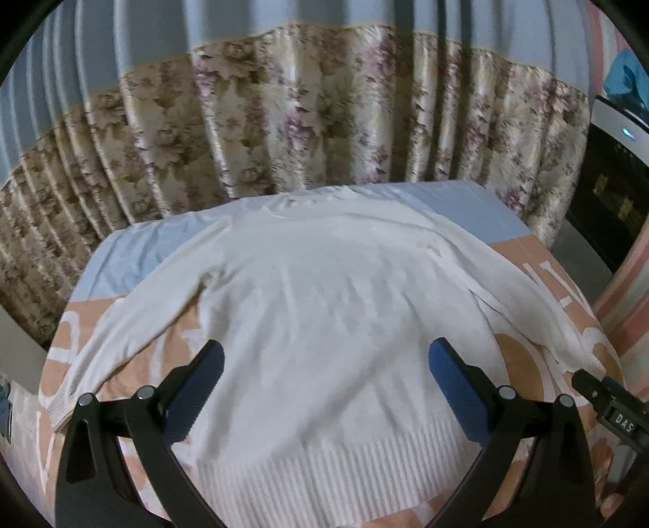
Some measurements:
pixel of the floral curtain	325,114
